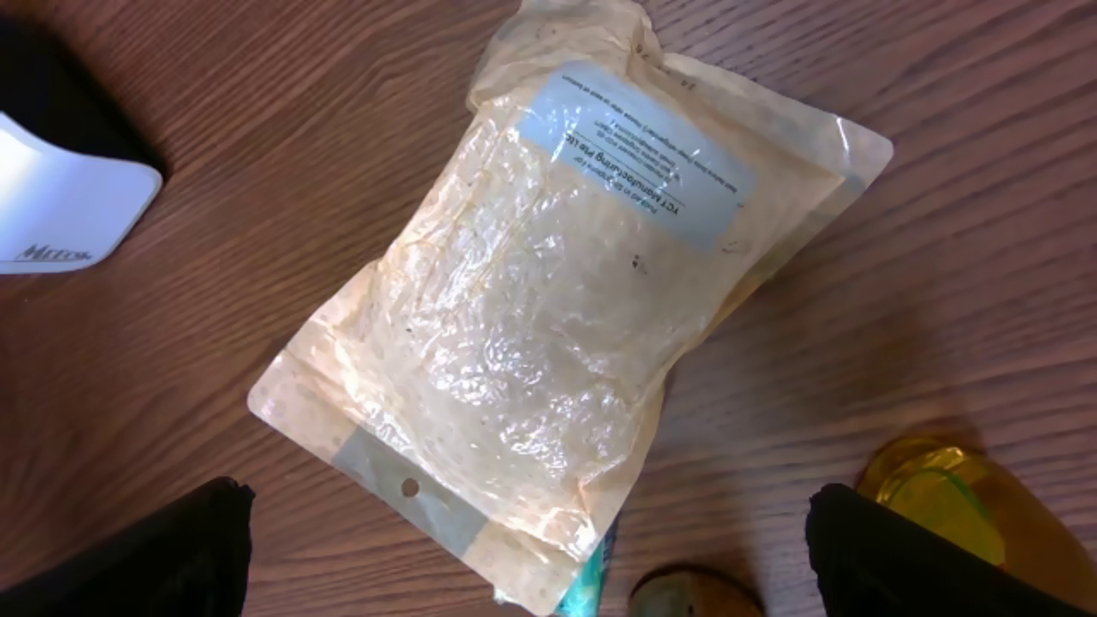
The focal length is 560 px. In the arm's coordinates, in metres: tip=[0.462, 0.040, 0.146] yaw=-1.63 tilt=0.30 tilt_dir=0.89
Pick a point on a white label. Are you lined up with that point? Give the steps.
White label: at (604, 127)
Going straight down, the gripper lands at: (621, 328)
Error right in the image: about -0.008 m
Error up in the image: about 0.069 m
Image right, in the arm's axes = (cos(yaw), sin(yaw)) = (cos(-1.63), sin(-1.63)) = (-0.059, -0.998)
Image up, in the arm's axes = (-sin(yaw), cos(yaw)) = (0.998, -0.059)
Move = error right * image right + error up * image up = -0.008 * (-0.059, -0.998) + 0.069 * (0.998, -0.059) = (0.069, 0.004) m
Target = tip + move = (0.462, 0.040) + (0.069, 0.004) = (0.531, 0.044) m
Length of the move = sqrt(0.069^2 + 0.004^2) = 0.069 m
Lined up (within 0.02 m)? 0.069 >= 0.02, so no
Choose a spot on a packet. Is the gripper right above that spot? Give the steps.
Packet: at (645, 179)
Going straight down, the gripper lands at: (621, 328)
Error right in the image: about 0.006 m
Error up in the image: about 0.052 m
Image right, in the arm's axes = (cos(yaw), sin(yaw)) = (cos(-1.63), sin(-1.63)) = (-0.059, -0.998)
Image up, in the arm's axes = (-sin(yaw), cos(yaw)) = (0.998, -0.059)
Move = error right * image right + error up * image up = 0.006 * (-0.059, -0.998) + 0.052 * (0.998, -0.059) = (0.052, -0.009) m
Target = tip + move = (0.462, 0.040) + (0.052, -0.009) = (0.514, 0.031) m
Length of the move = sqrt(0.052^2 + (-0.009)^2) = 0.053 m
Lined up (within 0.02 m)? 0.053 >= 0.02, so no
